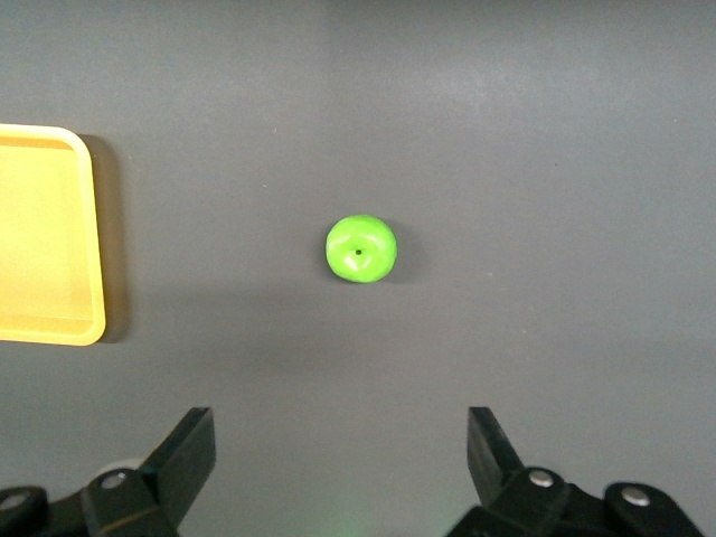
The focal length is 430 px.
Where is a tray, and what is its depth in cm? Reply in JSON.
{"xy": [50, 273], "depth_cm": 55.1}
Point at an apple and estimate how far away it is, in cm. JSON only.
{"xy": [361, 246], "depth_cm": 46.1}
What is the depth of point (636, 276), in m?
0.52
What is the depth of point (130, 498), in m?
0.10
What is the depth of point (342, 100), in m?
0.49
